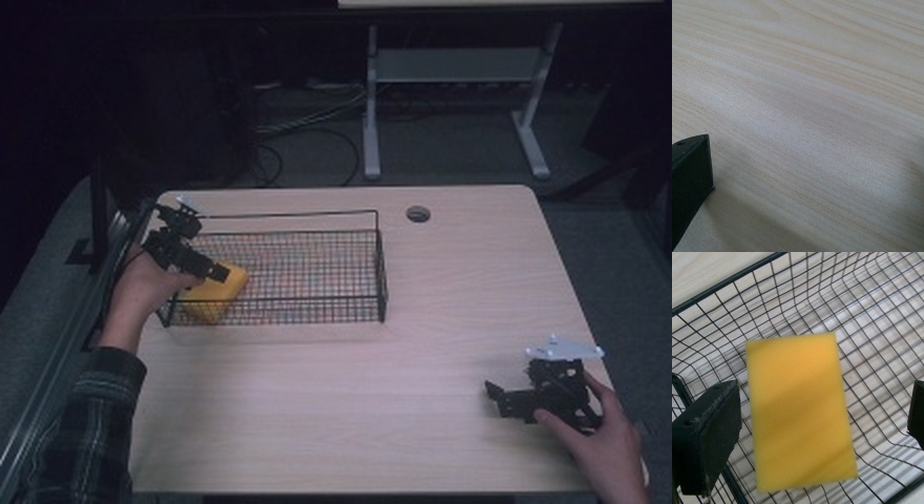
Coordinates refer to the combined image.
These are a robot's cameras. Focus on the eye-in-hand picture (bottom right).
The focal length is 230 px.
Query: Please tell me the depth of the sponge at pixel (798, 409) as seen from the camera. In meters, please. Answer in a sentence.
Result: The camera is separated from the sponge at pixel (798, 409) by 0.160m.
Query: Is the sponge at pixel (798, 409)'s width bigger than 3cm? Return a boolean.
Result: True
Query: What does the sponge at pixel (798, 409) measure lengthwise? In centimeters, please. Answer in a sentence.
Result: The real-world length of the sponge at pixel (798, 409) comes to approximately 10.5cm.
